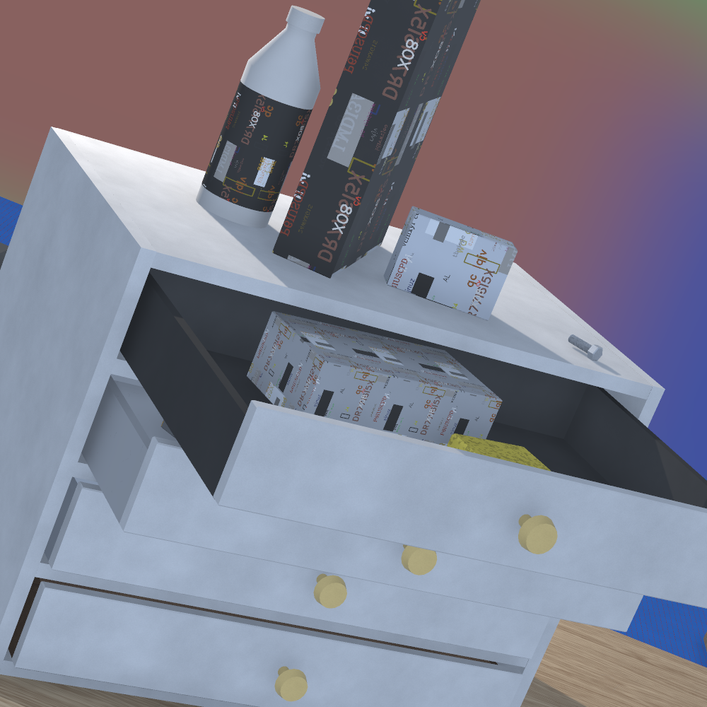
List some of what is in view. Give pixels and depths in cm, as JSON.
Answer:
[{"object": "bottle", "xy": [264, 125], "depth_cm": 166.8}, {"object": "box", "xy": [450, 263], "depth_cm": 168.8}]

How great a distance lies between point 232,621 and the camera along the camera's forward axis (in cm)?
164.6

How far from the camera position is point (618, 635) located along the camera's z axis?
2221 millimetres

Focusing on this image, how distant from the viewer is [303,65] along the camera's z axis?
5.465ft

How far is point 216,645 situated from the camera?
1.65 meters

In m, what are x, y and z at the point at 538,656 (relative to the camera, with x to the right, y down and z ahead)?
(0.165, 0.270, 1.788)

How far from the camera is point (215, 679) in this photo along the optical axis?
1662 millimetres

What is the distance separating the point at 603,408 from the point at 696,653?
319.2 centimetres

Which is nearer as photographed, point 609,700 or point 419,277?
point 419,277

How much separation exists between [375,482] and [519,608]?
0.30 m

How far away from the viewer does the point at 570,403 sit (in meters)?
1.77

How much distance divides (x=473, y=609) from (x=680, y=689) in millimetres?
500

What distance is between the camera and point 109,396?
5.070ft

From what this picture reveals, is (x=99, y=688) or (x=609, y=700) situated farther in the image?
(x=609, y=700)

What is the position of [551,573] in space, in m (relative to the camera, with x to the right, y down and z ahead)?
(0.142, 0.158, 1.439)

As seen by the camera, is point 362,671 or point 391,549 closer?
point 391,549

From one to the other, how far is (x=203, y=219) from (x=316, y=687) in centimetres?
40.7

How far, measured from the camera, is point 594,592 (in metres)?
1.63
